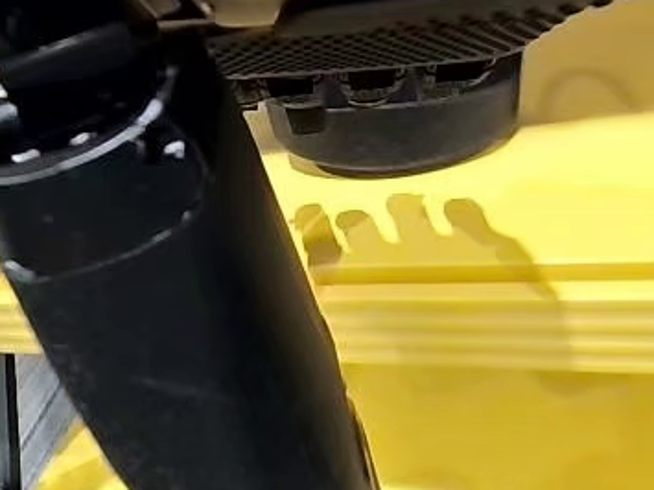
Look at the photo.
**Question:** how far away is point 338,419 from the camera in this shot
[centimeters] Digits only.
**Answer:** 9.4

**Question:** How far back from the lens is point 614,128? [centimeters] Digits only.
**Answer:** 26.7

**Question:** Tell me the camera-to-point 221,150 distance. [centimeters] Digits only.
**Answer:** 6.7

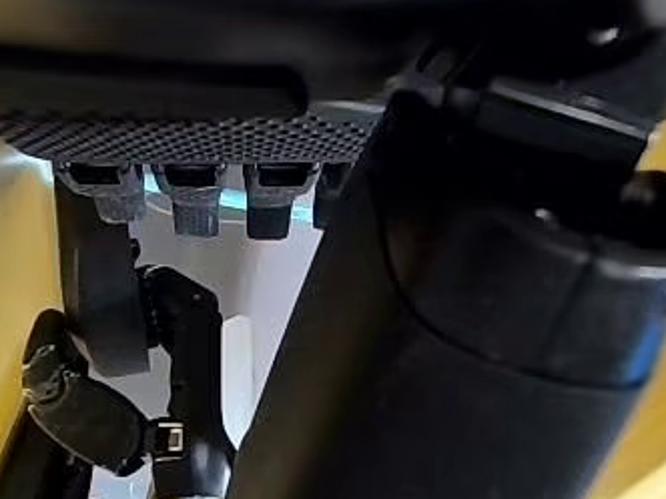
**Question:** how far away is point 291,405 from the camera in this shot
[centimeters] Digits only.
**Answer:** 7.5

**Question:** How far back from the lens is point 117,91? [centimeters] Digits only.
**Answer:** 6.1

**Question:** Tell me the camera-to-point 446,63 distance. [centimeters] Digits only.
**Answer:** 5.9

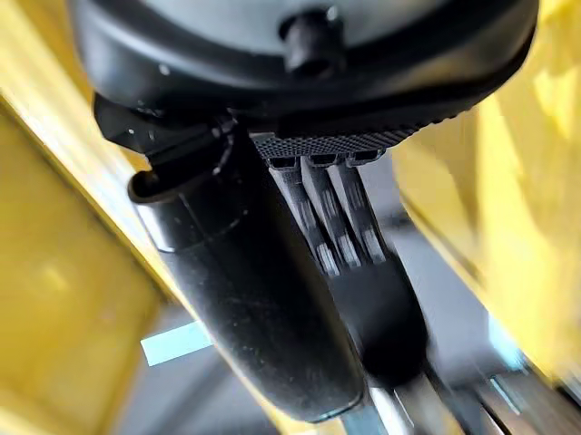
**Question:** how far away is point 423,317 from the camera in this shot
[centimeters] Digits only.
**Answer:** 23.1

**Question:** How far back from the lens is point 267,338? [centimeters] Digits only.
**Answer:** 8.0

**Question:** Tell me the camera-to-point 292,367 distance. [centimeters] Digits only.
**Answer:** 8.8

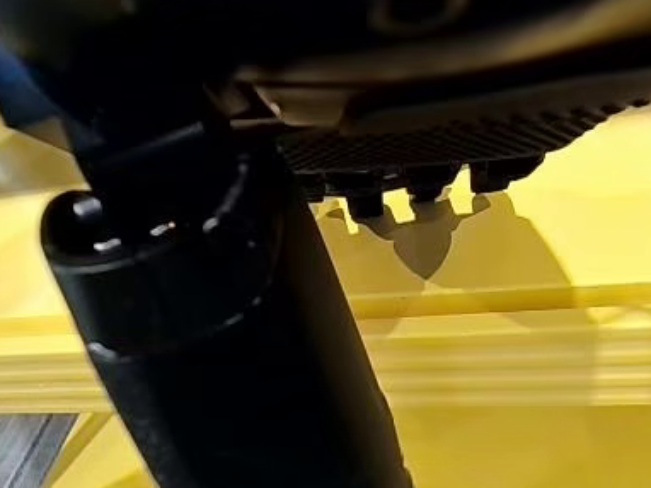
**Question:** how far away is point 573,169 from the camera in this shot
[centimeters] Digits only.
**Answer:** 20.1

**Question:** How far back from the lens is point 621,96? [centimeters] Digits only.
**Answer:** 6.4

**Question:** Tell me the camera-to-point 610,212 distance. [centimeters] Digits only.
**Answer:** 17.9

